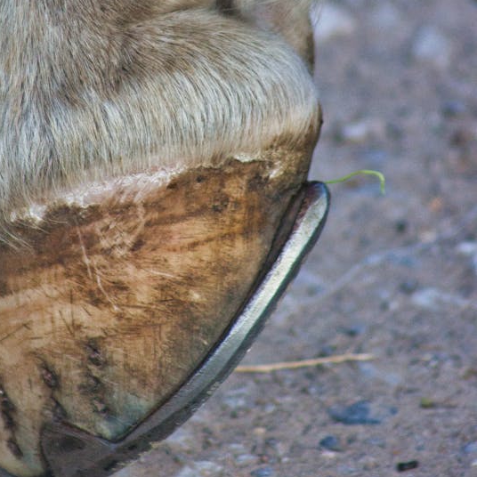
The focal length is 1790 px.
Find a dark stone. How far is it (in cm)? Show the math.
Location: (356, 415)
Edges: (329, 412), (393, 410)
Apparent span = √((393 - 329)² + (412 - 410)²) = 64 px
Real span ≈ 2.2 cm
Depth = focal length × real span / apparent span = 1790 × 2.2 / 64 = 61.5 cm
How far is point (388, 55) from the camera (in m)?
0.849
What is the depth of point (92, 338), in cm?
50.3
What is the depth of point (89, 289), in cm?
49.9
